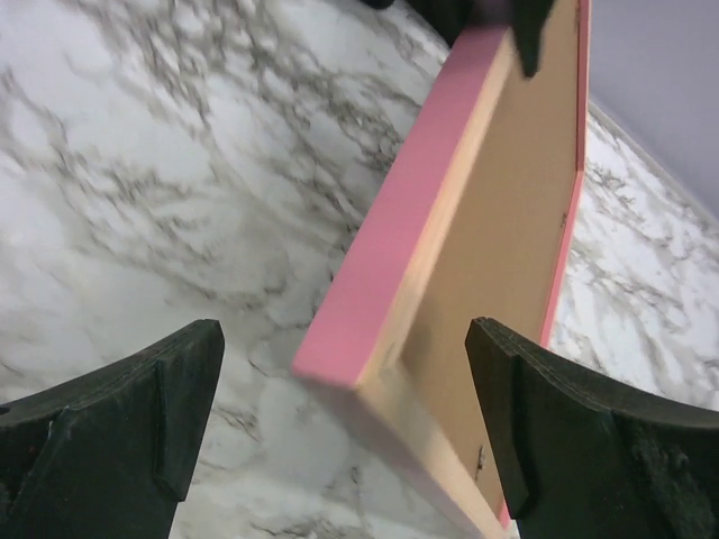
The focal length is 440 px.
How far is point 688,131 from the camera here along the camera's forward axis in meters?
0.612

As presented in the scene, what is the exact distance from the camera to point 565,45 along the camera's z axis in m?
0.352

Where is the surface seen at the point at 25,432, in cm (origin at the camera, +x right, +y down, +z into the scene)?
(-4.8, 2.3, 6.3)

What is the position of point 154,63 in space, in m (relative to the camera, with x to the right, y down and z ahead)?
(-0.172, -0.172, 0.360)

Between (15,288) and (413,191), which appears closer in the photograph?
(413,191)

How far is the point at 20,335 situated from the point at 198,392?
0.216m

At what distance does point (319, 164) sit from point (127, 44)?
0.182 m

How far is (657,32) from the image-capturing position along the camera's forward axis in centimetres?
54.0

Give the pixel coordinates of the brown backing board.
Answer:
(528,202)

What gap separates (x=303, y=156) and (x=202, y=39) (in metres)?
0.136

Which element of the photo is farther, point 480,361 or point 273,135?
point 273,135

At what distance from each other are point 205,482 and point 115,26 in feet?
1.178

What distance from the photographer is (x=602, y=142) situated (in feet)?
2.008

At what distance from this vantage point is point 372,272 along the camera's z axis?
4.88 inches

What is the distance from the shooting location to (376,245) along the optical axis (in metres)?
0.130

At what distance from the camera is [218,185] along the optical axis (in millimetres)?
352

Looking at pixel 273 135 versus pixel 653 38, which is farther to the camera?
pixel 653 38

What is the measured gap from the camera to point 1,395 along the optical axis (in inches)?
10.07
